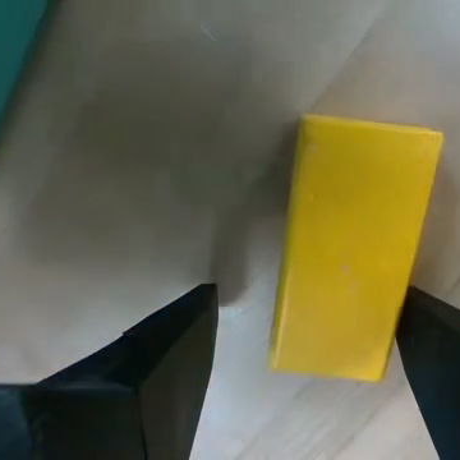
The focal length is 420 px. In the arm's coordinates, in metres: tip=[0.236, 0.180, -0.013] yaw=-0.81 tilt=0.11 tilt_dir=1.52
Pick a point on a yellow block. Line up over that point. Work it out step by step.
Yellow block: pixel (355, 247)
Where the gripper would land: (313, 305)
Error right in the image ≈ 0.009 m
Error up in the image ≈ 0.021 m
Image right, in the arm's axes = (cos(yaw), sin(yaw)) = (cos(-0.81), sin(-0.81)) = (0.689, -0.724)
Image up, in the arm's axes = (-sin(yaw), cos(yaw)) = (0.724, 0.689)
Move = error right * image right + error up * image up = 0.009 * (0.689, -0.724) + 0.021 * (0.724, 0.689) = (0.021, 0.008) m
New position = tip + move = (0.236, 0.180) + (0.021, 0.008) = (0.257, 0.188) m
Distance to move = sqrt(0.021^2 + 0.008^2) = 0.022 m
Lined up before the move (within 0.02 m)? 0.022 >= 0.02, so no
